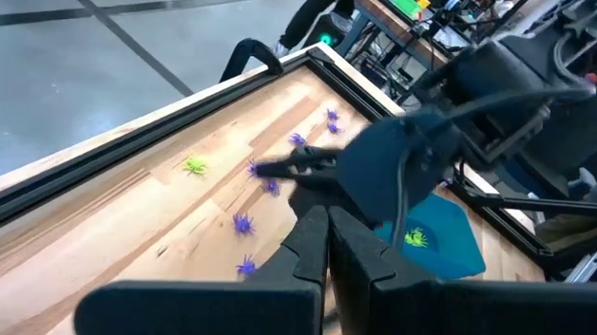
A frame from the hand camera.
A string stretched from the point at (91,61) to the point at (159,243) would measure 65 inches.
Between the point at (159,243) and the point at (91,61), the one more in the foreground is the point at (159,243).
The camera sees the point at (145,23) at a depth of 77 inches.
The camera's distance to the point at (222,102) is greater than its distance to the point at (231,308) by 18 inches.
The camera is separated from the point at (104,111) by 55 inches.
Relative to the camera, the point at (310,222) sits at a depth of 3 inches.
